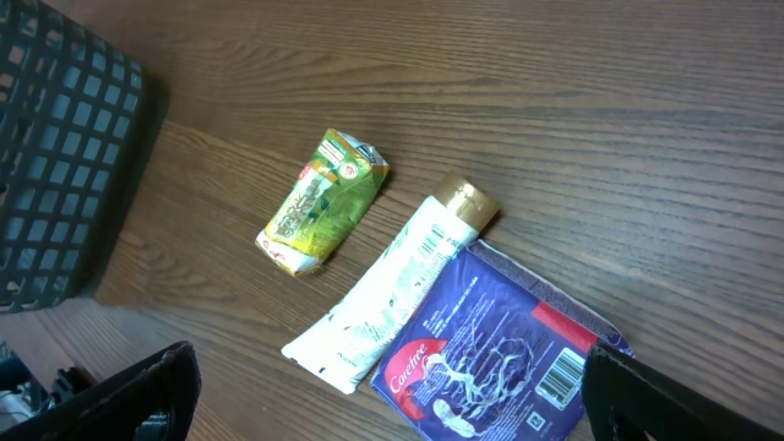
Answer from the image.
Would the barcode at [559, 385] be on the right or left hand side of a person facing the camera head-on?
1. right 2. left
2
In a mirrored, selfie-style preview of this shot, which way from the green packet at [325, 206] is the barcode: left or right?
1. left 2. right
1
In image pixels, stepping by dx = x of the white tube minus x of the purple packet at [478, 375] moves you which way, left or right?
1. right 2. left
2
Suppose scene points in front of the lens get negative z values. Which object's z is the maximum of the two, the barcode or the green packet at [325, 206]?
1. the green packet 2. the barcode
2
To touch the white tube and then the purple packet at [478, 375], should the gripper travel to the left or right?
1. right 2. left
1
